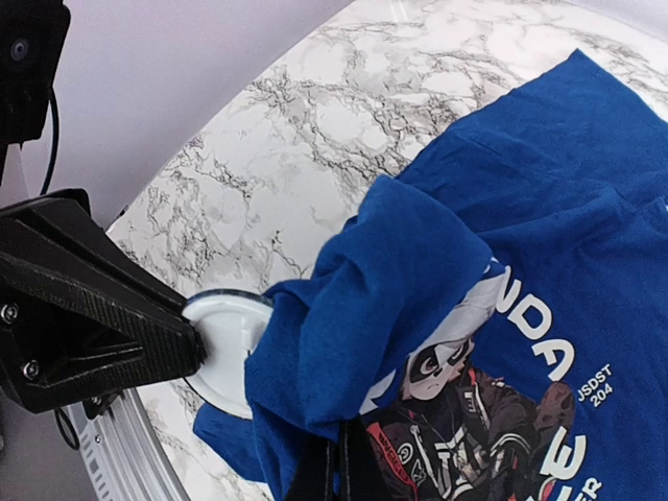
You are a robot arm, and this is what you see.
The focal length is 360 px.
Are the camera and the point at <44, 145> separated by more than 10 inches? Yes.
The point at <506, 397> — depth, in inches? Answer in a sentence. From the viewpoint of this photo, the point at <506, 397> is 7.8 inches away.
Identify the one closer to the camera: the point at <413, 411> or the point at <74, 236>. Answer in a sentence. Between the point at <413, 411> and the point at <74, 236>, the one closer to the camera is the point at <74, 236>.
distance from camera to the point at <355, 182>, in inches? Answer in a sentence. Measured from the camera, the point at <355, 182> is 12.8 inches away.
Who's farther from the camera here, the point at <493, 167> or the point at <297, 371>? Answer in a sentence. Between the point at <493, 167> and the point at <297, 371>, the object deeper in the scene is the point at <493, 167>.
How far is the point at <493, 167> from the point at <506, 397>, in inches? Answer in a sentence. The straight-line distance between the point at <493, 167> and the point at <506, 397> is 6.9 inches.
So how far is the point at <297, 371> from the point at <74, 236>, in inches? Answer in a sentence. The point at <297, 371> and the point at <74, 236> sit about 3.1 inches from each other.
